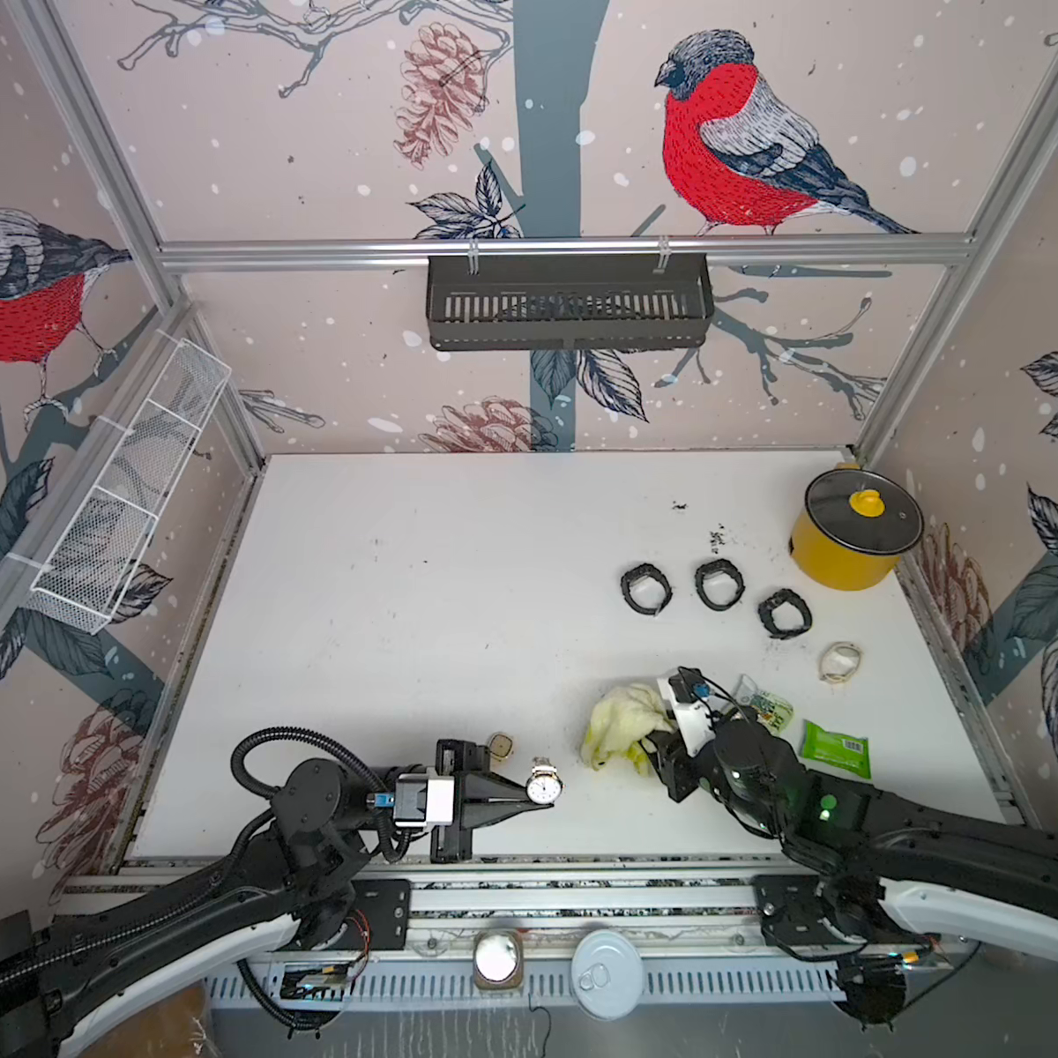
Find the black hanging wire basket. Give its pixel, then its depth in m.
(517, 303), 1.083 m
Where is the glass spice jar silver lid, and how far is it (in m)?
(498, 951), 0.635 m
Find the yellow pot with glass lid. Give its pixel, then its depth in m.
(851, 526), 0.985 m
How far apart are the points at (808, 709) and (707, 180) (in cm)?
76.2
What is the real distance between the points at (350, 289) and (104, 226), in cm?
33.3
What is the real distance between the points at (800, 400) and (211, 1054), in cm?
124.4
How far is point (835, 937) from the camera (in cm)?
72.8
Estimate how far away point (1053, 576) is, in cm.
79.9
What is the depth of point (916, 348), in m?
1.068
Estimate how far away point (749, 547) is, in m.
1.098
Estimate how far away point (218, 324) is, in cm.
105.1
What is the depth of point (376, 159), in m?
0.876
